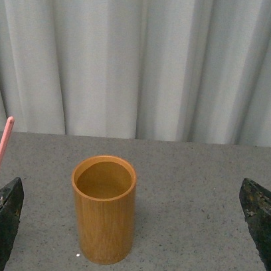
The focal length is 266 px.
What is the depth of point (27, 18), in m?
0.493
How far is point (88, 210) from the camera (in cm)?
31.6
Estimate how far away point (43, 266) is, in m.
0.364
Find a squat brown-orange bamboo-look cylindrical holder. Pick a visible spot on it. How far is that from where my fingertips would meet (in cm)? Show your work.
Where the fingertips would meet: at (125, 184), depth ≈ 10.0 cm
Squat brown-orange bamboo-look cylindrical holder: at (103, 209), depth ≈ 30.9 cm
Ahead = object depth - fingertip depth = 30.9 - 10.0 = 20.9 cm
Right of the fingertips ≈ -1.0 cm
Down from the fingertips ≈ 7.6 cm
Straight-line distance = √(ahead² + right² + down²) = √(20.9² + (-1.0)² + 7.6²) = 22.3 cm
